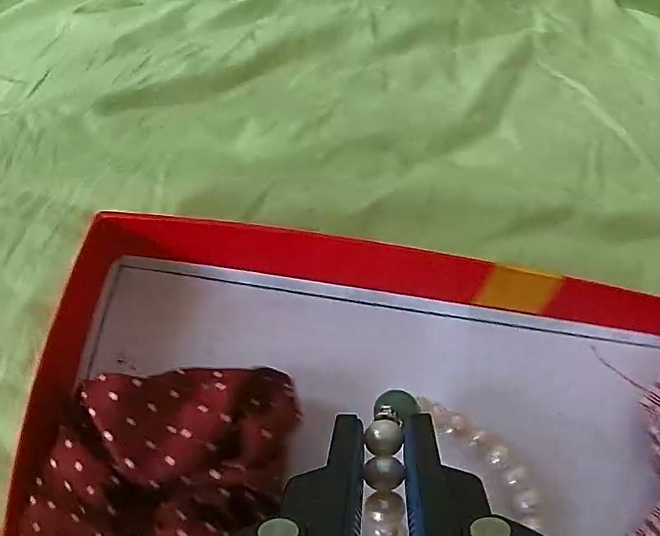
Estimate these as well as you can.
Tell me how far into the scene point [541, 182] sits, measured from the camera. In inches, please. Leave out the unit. 8.3
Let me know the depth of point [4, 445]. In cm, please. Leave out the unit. 13.8
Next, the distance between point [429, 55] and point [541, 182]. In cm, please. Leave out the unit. 8.9
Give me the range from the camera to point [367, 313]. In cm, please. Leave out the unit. 16.9
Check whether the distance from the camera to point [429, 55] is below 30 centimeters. yes
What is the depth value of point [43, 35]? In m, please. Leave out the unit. 0.230
